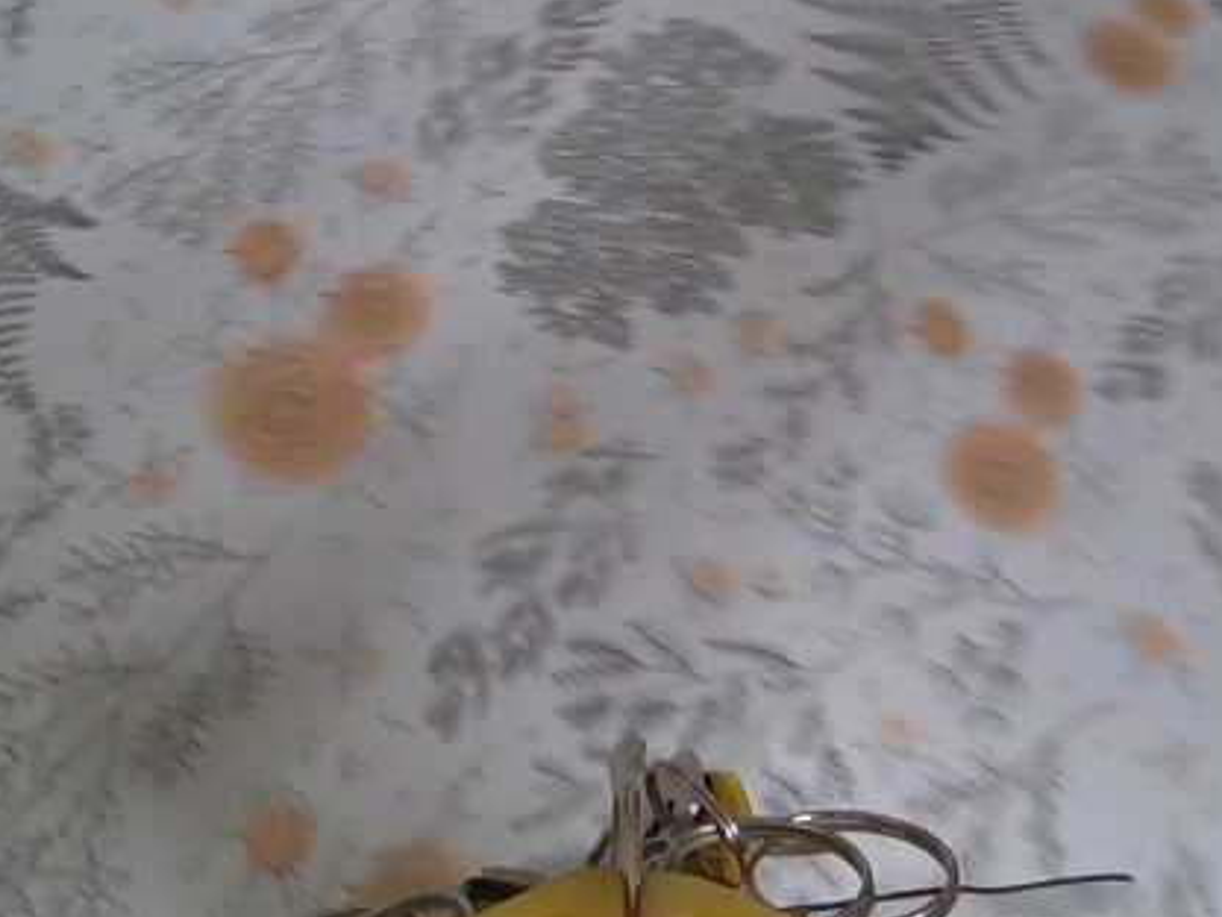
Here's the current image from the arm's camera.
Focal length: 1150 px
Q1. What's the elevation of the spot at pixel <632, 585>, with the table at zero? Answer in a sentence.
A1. The spot at pixel <632, 585> is 0.0 in above the table.

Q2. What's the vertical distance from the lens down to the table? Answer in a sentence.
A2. The camera is 11.8 in above the table.

